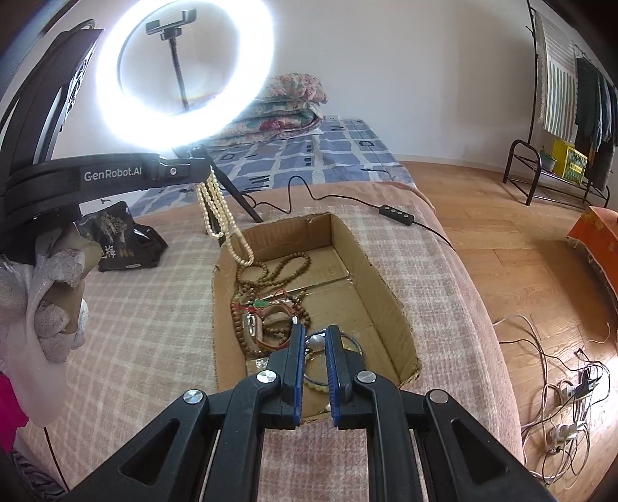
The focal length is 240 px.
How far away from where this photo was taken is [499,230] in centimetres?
87.2

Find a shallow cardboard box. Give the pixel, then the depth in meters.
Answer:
(382, 285), 0.238 meters

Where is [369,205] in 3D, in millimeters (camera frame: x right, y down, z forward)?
(117, -127, 457)

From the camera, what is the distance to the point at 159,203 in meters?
0.66

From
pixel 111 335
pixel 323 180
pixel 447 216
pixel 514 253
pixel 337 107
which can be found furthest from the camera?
pixel 337 107

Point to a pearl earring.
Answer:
(316, 341)

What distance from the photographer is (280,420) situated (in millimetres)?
60

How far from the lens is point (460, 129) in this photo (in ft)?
4.06

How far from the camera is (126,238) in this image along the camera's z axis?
0.36 meters

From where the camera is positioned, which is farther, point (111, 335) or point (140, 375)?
point (111, 335)

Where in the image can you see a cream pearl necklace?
(220, 216)

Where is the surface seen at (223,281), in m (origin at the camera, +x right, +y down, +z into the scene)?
(-0.112, 0.017, 0.290)

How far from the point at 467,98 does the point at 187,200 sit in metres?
1.80

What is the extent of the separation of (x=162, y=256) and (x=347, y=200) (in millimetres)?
404

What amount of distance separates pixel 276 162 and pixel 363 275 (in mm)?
639

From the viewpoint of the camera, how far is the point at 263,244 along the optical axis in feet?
1.15

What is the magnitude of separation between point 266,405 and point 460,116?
74.72 inches

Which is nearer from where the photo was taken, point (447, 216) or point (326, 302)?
point (326, 302)

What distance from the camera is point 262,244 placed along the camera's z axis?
35.1 centimetres

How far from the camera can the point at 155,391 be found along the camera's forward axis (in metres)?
0.22
